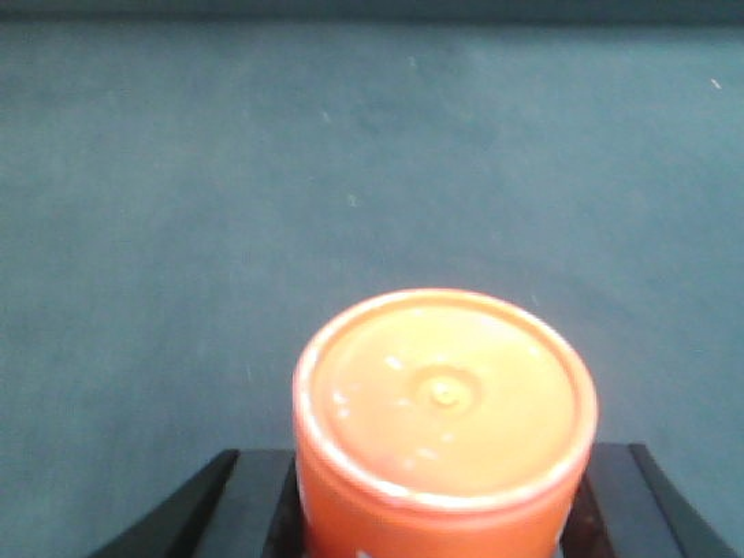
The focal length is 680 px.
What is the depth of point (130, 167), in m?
0.583
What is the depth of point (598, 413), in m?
0.436
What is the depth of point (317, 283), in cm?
50.3
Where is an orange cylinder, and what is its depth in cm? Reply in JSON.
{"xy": [445, 406], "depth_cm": 9.8}
